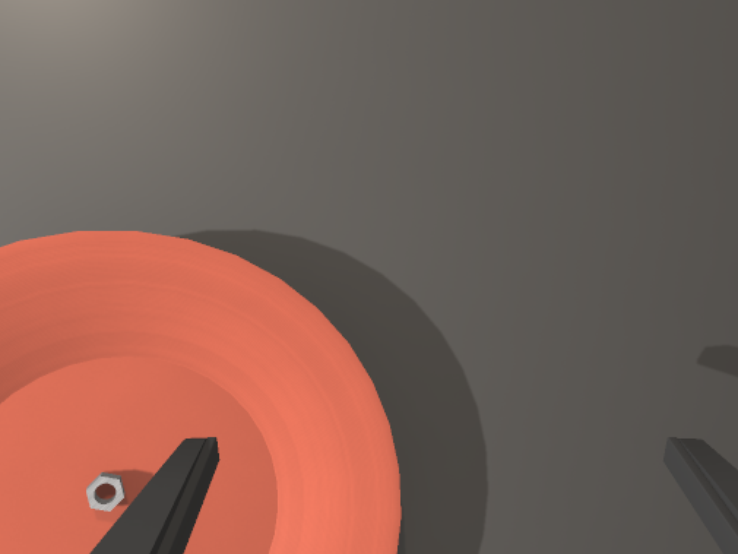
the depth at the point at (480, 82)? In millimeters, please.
244 mm
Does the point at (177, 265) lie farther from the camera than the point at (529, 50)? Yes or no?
no
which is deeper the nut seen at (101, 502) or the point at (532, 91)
the point at (532, 91)
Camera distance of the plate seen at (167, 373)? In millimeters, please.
199 mm
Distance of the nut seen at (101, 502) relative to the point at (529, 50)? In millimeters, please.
225 mm
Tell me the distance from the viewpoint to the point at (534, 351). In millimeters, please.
246 mm
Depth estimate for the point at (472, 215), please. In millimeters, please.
240 mm
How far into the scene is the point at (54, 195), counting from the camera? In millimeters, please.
195 mm
